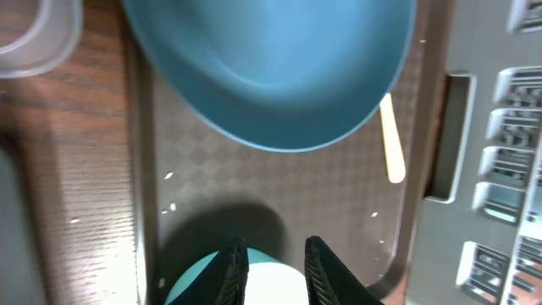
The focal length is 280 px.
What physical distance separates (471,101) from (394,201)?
0.454 feet

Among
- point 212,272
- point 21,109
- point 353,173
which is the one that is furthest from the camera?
point 353,173

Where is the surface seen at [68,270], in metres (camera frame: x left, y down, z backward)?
(0.130, 0.075, -0.173)

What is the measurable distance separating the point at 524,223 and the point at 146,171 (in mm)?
349

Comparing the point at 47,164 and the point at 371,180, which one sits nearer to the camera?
the point at 47,164

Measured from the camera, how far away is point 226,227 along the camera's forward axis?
0.221m

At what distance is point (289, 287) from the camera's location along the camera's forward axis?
20.3 centimetres

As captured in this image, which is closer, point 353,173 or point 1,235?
point 1,235

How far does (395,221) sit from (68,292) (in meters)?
0.319

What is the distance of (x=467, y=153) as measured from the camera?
0.305 meters

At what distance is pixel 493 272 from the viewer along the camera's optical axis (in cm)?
29.5

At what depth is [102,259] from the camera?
0.181 metres

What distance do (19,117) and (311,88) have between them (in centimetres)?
18.9

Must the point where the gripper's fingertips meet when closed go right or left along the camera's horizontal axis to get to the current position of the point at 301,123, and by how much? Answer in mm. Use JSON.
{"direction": "right", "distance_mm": 22}

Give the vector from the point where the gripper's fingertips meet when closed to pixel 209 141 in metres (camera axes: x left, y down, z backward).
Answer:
(0.045, -0.042, -0.106)

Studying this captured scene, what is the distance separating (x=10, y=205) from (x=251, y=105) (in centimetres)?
15.3

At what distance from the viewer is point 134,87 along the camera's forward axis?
0.562 feet

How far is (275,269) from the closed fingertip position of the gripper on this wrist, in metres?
0.108

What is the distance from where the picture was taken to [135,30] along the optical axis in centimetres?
12.3

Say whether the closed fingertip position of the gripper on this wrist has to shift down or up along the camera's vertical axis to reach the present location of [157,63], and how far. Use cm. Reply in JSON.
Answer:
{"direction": "up", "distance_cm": 7.7}

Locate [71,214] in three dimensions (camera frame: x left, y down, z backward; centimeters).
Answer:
(12.5, 3.8, -16.8)

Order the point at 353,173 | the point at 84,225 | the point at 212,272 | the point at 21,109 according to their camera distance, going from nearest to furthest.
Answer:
1. the point at 212,272
2. the point at 21,109
3. the point at 84,225
4. the point at 353,173

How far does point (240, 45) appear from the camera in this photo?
197 millimetres

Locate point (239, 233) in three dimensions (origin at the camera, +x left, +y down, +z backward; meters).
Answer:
(0.028, 0.066, -0.228)

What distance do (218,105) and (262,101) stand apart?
0.156 feet

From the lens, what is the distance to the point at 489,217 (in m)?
0.293

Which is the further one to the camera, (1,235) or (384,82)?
(384,82)
